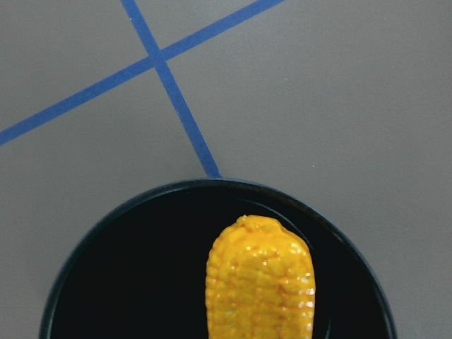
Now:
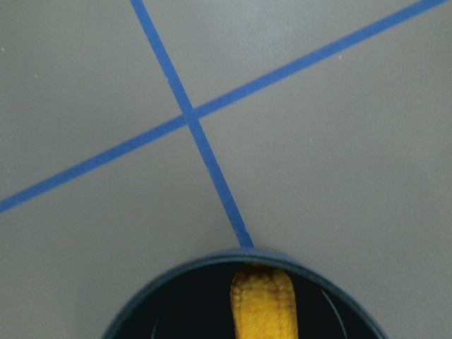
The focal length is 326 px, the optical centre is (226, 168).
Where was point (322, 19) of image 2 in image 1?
out of view
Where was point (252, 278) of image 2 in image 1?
moved
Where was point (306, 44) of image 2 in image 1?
out of view
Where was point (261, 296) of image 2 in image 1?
moved
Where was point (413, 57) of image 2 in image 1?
out of view
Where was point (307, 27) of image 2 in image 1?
out of view
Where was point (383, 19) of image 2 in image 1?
out of view
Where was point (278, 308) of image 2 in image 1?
moved
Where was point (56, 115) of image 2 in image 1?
out of view
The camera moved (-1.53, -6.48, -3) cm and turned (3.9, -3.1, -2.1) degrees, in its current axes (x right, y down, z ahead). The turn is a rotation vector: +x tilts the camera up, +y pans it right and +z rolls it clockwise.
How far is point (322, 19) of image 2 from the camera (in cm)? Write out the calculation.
In image 1: out of view, so can't triangulate
Depth by eye ≈ 30.0 cm
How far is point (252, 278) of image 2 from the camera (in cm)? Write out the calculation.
In image 1: it moved, so can't triangulate
Depth by eye ≈ 23.7 cm
